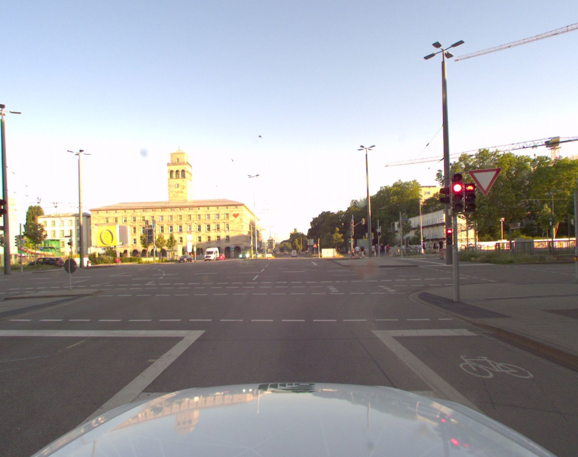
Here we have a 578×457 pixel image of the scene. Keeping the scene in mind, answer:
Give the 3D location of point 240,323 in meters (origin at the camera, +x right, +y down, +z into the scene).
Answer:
(-1.06, 2.03, 7.36)

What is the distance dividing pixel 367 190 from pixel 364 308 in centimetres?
3905

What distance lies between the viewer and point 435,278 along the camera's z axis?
16.2 metres

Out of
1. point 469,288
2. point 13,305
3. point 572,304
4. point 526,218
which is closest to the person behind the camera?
point 572,304

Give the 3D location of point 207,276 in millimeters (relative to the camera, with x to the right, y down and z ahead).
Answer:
(-4830, 2826, 20157)

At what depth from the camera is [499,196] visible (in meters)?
74.1

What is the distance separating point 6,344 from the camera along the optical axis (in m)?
5.64

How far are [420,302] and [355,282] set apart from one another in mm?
5480

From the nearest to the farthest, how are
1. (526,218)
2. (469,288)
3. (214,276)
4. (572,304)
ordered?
(572,304) → (469,288) → (214,276) → (526,218)

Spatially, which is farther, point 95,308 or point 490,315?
point 95,308

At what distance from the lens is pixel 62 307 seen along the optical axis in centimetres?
967

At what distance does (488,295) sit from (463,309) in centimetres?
287

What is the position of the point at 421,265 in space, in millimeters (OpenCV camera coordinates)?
(9157, 2551, 24118)

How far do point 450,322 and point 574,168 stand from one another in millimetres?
76838

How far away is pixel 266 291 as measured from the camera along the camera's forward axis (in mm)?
12553

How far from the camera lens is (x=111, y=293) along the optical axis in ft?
42.5

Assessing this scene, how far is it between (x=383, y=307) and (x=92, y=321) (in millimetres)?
7153

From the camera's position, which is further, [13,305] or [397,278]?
[397,278]

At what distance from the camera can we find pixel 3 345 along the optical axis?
18.4ft

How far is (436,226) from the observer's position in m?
71.5

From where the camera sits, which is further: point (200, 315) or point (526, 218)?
point (526, 218)

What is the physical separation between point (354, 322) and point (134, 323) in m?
4.72

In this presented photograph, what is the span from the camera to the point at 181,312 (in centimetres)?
873
